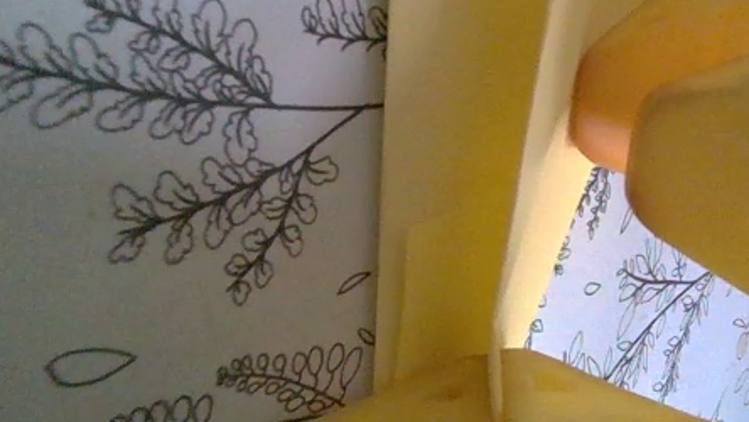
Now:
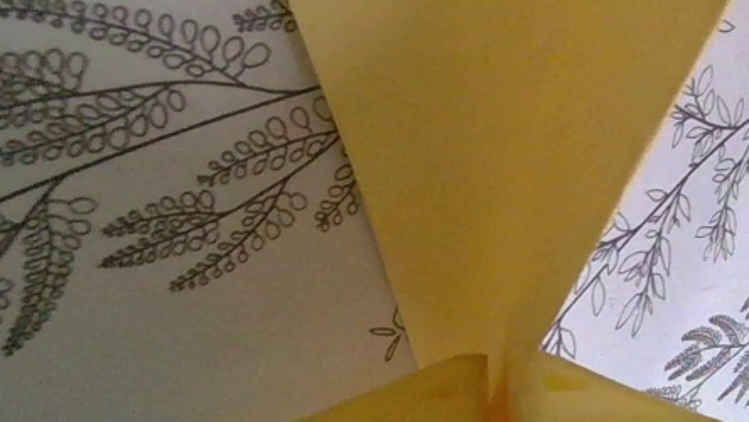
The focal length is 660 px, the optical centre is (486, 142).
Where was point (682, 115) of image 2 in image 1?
hidden
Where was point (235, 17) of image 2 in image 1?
out of view
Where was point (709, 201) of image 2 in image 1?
out of view
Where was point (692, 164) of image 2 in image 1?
out of view
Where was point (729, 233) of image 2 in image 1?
out of view
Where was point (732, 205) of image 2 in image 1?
out of view
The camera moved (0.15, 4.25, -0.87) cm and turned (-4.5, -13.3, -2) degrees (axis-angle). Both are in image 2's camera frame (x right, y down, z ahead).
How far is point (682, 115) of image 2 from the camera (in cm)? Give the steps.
In image 1: hidden, so can't triangulate
Depth by eye ≈ 12.5 cm
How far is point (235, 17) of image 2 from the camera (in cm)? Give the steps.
In image 1: out of view, so can't triangulate
Depth by eye ≈ 7.4 cm
